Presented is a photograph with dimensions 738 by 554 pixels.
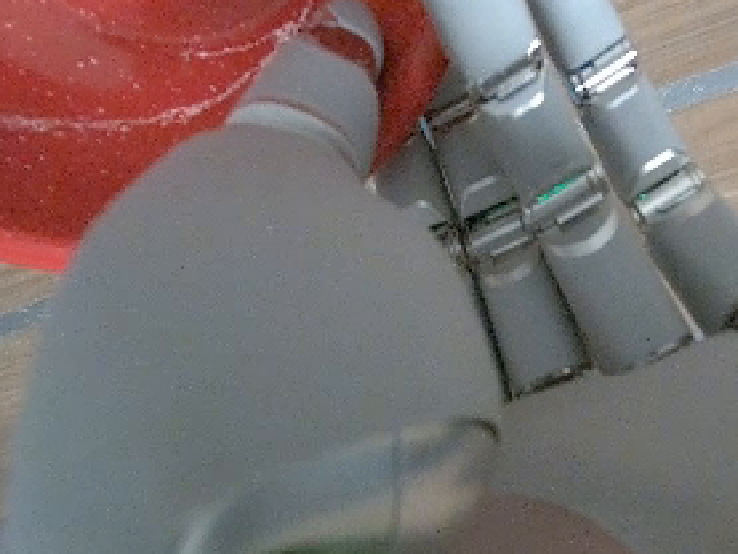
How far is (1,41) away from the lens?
0.565 feet

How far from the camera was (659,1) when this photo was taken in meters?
0.236

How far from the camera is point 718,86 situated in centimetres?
27.5

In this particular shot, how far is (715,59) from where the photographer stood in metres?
0.261

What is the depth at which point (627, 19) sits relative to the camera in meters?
0.242
